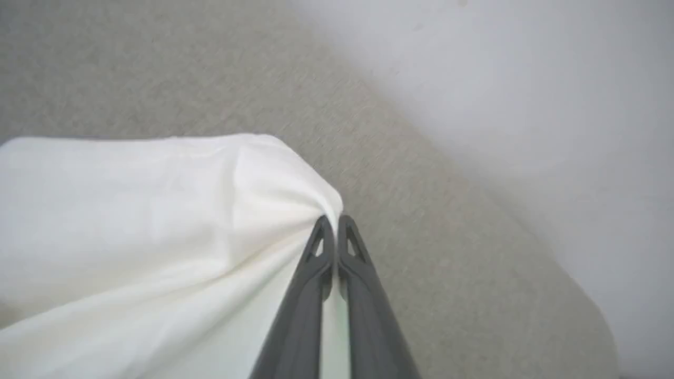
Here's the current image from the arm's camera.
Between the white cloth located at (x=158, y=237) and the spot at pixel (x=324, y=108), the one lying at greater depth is the spot at pixel (x=324, y=108).
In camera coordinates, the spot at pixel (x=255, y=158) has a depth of 15.8 centimetres.
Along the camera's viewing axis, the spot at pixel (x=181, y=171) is 14.8 centimetres out.
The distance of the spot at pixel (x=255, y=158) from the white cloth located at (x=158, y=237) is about 6.6 centimetres.
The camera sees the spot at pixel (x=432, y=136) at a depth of 37.5 centimetres.
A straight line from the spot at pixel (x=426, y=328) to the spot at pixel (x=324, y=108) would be 18.7 centimetres long.
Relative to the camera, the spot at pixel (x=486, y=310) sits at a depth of 22.1 centimetres.
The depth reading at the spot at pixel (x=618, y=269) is 35.6 centimetres.
